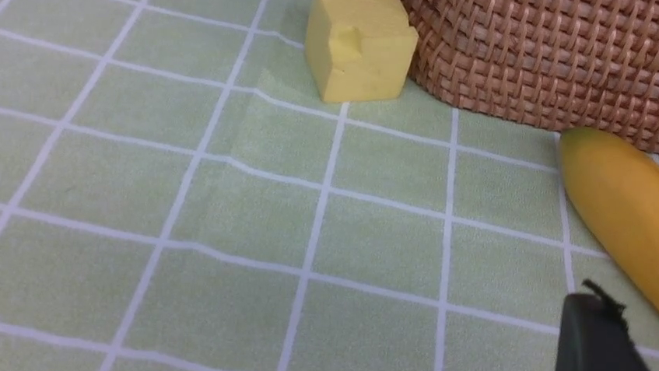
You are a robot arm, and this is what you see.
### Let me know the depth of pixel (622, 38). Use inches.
10.3

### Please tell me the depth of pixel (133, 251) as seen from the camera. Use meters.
0.225

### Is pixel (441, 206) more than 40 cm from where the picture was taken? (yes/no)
no

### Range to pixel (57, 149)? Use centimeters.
24.6

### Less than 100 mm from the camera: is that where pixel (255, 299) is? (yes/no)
no

